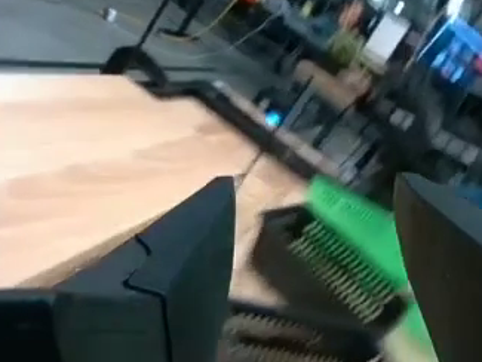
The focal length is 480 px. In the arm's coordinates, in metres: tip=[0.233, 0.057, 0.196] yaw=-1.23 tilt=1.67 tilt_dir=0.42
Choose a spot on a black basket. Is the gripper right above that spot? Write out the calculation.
Black basket: at (281, 343)
Spot straight below the gripper: below the image
Error right in the image: about 0.117 m
Error up in the image: about 0.204 m
Image right, in the arm's axes = (cos(yaw), sin(yaw)) = (cos(-1.23), sin(-1.23)) = (0.334, -0.942)
Image up, in the arm's axes = (-sin(yaw), cos(yaw)) = (0.942, 0.334)
Move = error right * image right + error up * image up = 0.117 * (0.334, -0.942) + 0.204 * (0.942, 0.334) = (0.231, -0.042) m
Goal = tip + move = (0.233, 0.057) + (0.231, -0.042) = (0.464, 0.015) m
Distance to move = sqrt(0.231^2 + (-0.042)^2) = 0.235 m
Lined up (within 0.02 m)? 0.235 >= 0.02, so no
